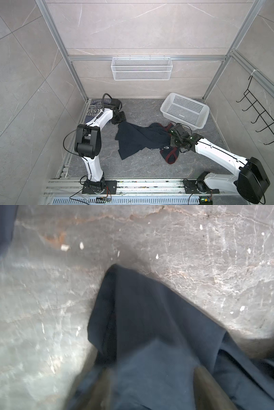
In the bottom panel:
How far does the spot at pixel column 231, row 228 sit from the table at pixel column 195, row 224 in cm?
4.6 cm.

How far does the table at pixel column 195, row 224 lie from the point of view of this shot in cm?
15.8 cm.

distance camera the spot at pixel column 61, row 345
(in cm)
16.8 cm.

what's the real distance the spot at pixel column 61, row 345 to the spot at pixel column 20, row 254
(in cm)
8.4 cm.

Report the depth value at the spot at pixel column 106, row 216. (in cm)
14.2 cm.

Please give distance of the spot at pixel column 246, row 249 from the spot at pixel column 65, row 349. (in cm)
22.7 cm.

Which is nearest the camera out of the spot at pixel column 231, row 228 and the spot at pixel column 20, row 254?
The spot at pixel column 20, row 254.

